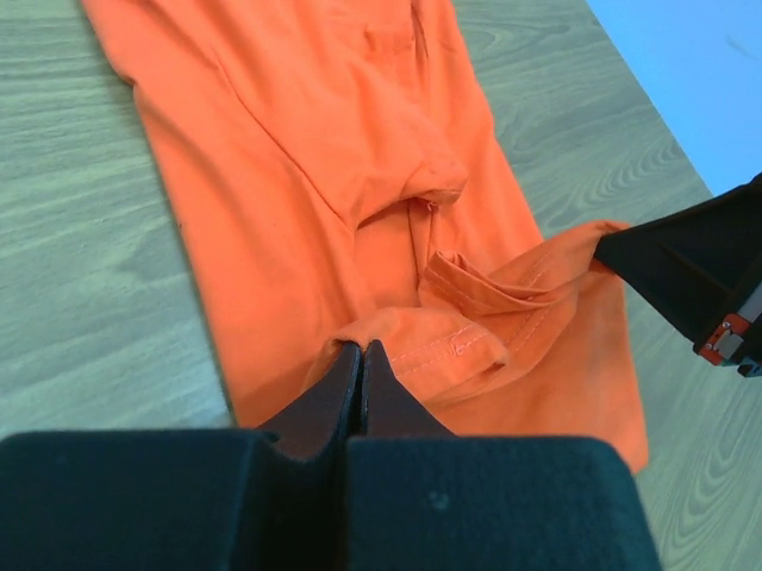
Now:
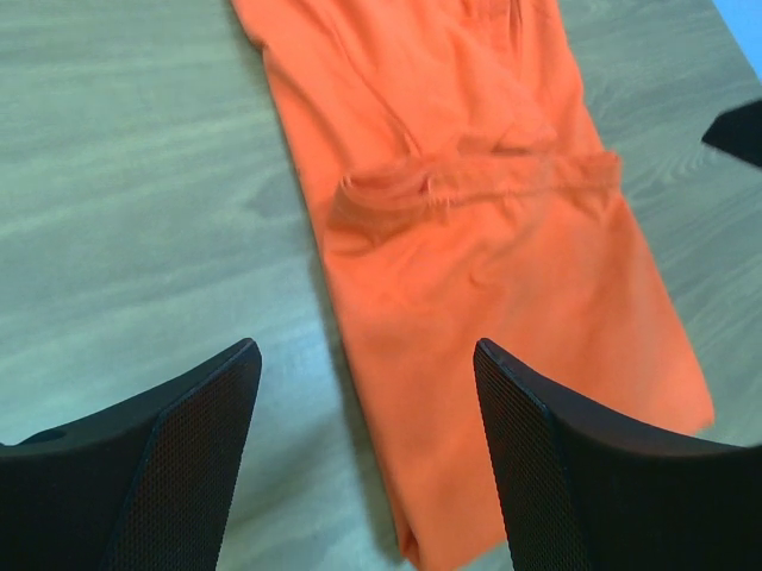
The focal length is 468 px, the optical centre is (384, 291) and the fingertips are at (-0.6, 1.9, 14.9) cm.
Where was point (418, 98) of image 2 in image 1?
[317, 137]
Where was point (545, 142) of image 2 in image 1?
[457, 179]
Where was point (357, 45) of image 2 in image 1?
[246, 79]
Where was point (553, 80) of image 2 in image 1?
[462, 114]
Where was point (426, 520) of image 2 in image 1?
out of view
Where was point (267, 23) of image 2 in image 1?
[137, 55]
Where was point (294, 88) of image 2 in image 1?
[171, 130]
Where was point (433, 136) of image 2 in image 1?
[335, 178]
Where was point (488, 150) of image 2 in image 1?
[396, 191]
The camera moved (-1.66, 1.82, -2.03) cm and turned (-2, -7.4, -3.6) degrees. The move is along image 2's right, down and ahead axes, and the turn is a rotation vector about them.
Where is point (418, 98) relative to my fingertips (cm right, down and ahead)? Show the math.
Match in image 1: (317, 137)
Lens distortion: small
With the camera's turn undone = (317, 137) rotated by (2, 7.4, 3.6) degrees = (388, 118)
Shift in x = 388 - 418 = -30 px
Pixels from centre = 388 - 384 = 4 px
Depth = (focal length * move right - pixels from centre * move ahead) / shift = (468 * (-1.66) - 4 * (-2.03)) / (-30) = (-776.88 - (-8.12)) / (-30) = -768.76 / (-30) = 25.6 cm
Right of the camera = (x - centre x) * depth / focal length = (418 - 384) * 25.6 / 468 = 1.9 cm
Down from the camera = (y - centre y) * depth / focal length = (98 - 291) * 25.6 / 468 = -10.6 cm
From the fingertips = (right, down, depth) - fingertips = (1.9, -10.6, 25.6) - (-0.6, 1.9, 14.9) = (2.5, -12.5, 10.7) cm
Between the fingers? no
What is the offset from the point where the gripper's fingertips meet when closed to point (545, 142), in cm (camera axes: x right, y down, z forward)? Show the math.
Match in image 1: (457, 179)
Lens distortion: small
With the camera's turn undone = (457, 179) rotated by (2, 7.4, 3.6) degrees = (529, 165)
Shift in y = 165 - 142 = 23 px
Pixels from centre = 165 - 291 = -126 px
Depth = (focal length * move down - pixels from centre * move ahead) / shift = (468 * 1.82 - (-126) * (-2.03)) / 23 = (851.76 - 255.78) / 23 = 595.98 / 23 = 25.9 cm
Right of the camera = (x - centre x) * depth / focal length = (545 - 384) * 25.9 / 468 = 8.9 cm
Down from the camera = (y - centre y) * depth / focal length = (142 - 291) * 25.9 / 468 = -8.2 cm
From the fingertips = (right, down, depth) - fingertips = (8.9, -8.2, 25.9) - (-0.6, 1.9, 14.9) = (9.5, -10.1, 11.0) cm
Between the fingers? no
